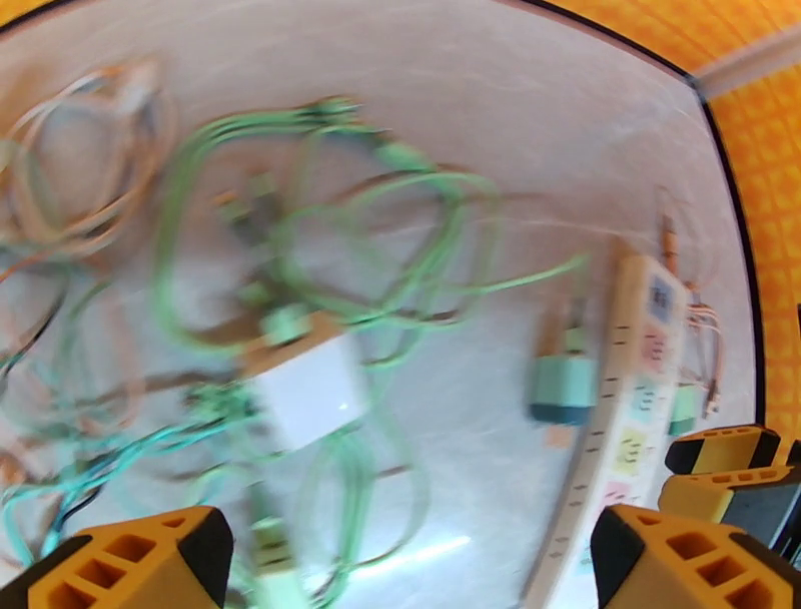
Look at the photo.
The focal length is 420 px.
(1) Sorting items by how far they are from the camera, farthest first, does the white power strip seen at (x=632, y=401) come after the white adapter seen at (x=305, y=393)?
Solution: No
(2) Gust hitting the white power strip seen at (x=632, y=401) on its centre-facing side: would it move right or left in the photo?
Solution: Right
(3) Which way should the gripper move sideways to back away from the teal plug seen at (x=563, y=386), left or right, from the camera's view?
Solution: Left
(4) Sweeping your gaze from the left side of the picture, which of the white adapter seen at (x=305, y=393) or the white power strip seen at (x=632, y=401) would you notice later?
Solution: The white power strip
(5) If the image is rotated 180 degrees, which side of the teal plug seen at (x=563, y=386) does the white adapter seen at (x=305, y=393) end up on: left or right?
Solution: Right
